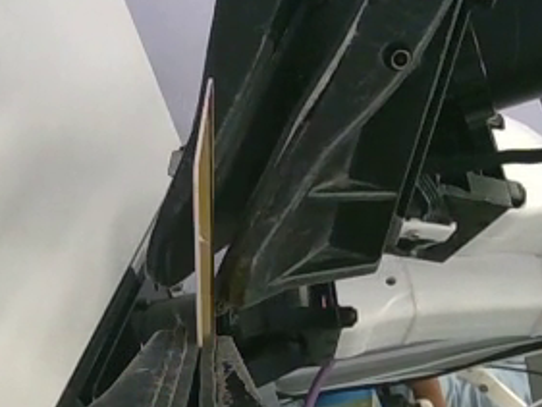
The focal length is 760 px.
Question: How far does the camera sit from the surface at (x=143, y=340) in millimeters? Leave out the unit.
Answer: 510

Question: Let me know the depth of the surface at (x=139, y=91). In millimeters, please. Leave out the unit.
Answer: 673

Question: What is the true 3D distance from the surface at (x=172, y=64) to the surface at (x=143, y=340) in millimeters? Leave out the unit.
Answer: 336

Question: Work out which of the surface at (x=29, y=157) and the surface at (x=135, y=72) is closer to the camera.
Answer: surface at (x=29, y=157)

Question: Range to the surface at (x=460, y=66) in millimeters? Leave out the unit.
Answer: 291

